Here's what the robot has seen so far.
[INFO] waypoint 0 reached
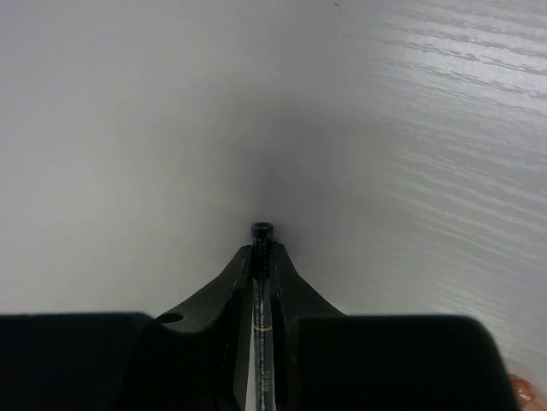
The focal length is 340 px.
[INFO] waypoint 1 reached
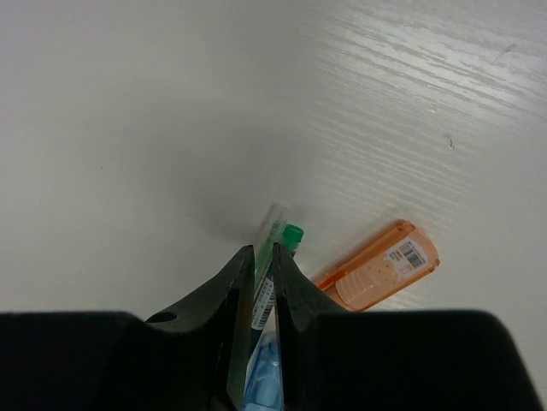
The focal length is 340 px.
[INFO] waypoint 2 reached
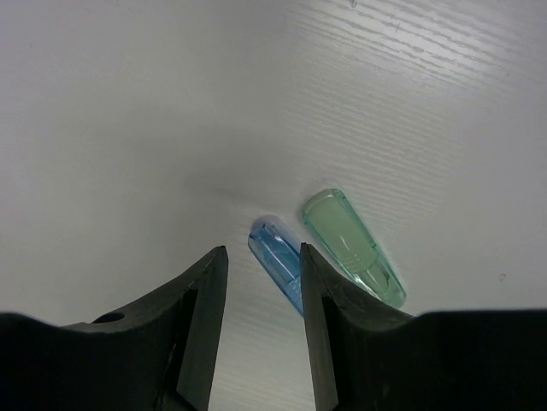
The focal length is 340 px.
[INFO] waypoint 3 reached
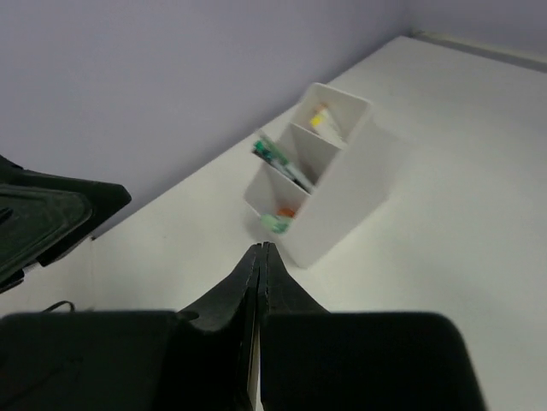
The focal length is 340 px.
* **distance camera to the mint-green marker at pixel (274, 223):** 13.9 inches
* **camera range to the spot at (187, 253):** 18.7 inches
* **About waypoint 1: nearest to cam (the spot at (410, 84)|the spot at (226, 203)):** the spot at (410, 84)
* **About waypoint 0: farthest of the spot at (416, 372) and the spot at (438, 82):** the spot at (438, 82)
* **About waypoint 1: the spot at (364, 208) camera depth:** 6.5 inches
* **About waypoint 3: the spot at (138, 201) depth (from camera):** 24.1 inches
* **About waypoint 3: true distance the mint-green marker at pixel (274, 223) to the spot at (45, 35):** 15.2 inches
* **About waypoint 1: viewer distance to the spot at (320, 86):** 6.0 inches
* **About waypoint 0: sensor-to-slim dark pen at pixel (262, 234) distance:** 5.7 inches
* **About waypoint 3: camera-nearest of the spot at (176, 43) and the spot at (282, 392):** the spot at (282, 392)
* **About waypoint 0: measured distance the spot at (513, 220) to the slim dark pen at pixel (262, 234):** 3.8 inches
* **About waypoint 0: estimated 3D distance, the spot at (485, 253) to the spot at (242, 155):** 4.1 inches
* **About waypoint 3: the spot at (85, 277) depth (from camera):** 20.7 inches
